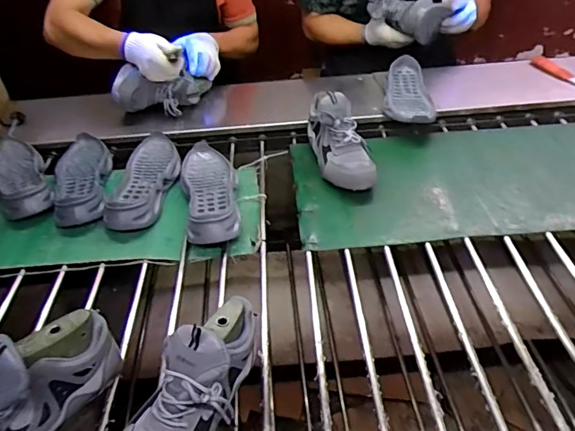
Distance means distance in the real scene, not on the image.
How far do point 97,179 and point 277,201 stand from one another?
1.624ft

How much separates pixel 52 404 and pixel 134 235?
357 mm

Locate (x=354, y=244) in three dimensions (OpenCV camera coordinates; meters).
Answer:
(0.118, 0.051, 0.829)

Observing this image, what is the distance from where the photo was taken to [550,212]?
0.85m

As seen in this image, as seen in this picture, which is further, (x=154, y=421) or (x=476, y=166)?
(x=476, y=166)

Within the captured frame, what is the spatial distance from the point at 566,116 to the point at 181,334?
1046 mm

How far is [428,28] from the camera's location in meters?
1.23

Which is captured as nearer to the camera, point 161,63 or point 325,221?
point 325,221

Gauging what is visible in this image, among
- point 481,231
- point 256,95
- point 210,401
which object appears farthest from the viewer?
point 256,95

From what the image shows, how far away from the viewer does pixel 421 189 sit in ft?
3.04

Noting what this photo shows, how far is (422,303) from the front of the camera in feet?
3.63

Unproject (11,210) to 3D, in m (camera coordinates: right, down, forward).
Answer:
(-0.498, -0.010, 0.851)

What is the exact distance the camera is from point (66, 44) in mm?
1295

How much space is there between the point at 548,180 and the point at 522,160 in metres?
0.08

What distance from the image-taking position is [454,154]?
1006mm

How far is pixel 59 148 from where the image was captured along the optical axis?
3.422 feet

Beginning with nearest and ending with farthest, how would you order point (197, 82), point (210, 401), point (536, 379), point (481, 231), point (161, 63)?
point (210, 401), point (536, 379), point (481, 231), point (161, 63), point (197, 82)

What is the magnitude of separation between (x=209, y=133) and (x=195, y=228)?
377 millimetres

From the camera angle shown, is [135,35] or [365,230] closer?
[365,230]

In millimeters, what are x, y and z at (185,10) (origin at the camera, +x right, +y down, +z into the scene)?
(-304, -616, 1411)

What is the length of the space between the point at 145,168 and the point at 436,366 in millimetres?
743

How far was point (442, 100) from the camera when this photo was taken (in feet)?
4.42

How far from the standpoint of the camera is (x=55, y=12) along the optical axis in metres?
1.14
